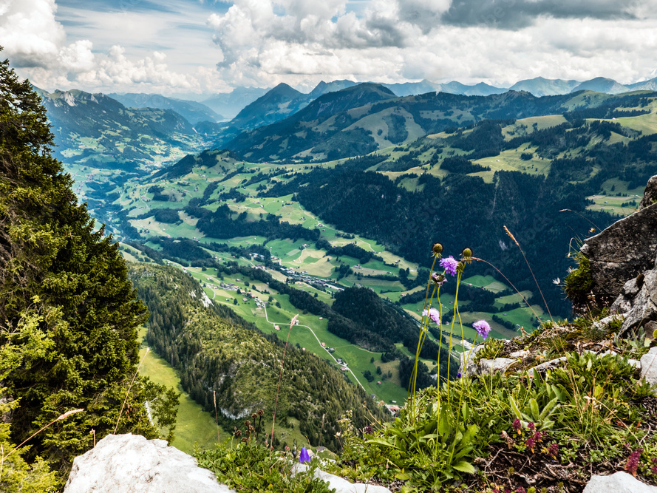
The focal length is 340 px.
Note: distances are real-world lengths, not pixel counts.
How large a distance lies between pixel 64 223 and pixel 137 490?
21556 millimetres

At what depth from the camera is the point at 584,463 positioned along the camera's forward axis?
14.1ft

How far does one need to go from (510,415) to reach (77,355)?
22643 mm

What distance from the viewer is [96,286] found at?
2068 cm

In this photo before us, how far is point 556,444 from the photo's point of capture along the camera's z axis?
14.4ft

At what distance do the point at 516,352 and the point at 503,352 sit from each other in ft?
1.45

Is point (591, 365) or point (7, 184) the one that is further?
point (7, 184)

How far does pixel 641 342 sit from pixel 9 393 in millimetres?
24752

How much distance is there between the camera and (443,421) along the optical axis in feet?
16.0

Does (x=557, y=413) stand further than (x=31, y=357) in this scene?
No

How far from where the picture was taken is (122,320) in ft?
71.5

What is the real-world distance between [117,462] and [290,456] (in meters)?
2.69

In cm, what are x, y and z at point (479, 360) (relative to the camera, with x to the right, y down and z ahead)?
(378, 285, 858)

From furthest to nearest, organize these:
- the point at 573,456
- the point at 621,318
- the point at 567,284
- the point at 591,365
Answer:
the point at 567,284
the point at 621,318
the point at 591,365
the point at 573,456

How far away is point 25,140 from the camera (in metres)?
20.4

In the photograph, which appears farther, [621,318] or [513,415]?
[621,318]

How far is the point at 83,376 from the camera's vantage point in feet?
65.4

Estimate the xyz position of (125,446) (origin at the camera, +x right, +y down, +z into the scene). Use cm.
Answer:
(-332, 328, 567)

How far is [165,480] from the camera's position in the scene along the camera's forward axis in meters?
4.99

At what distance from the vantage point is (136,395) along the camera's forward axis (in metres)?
20.4

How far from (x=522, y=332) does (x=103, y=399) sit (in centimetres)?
2206

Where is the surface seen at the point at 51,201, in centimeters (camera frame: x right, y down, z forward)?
(-1606, -262, 2012)

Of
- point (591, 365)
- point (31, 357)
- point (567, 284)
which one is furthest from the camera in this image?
point (31, 357)
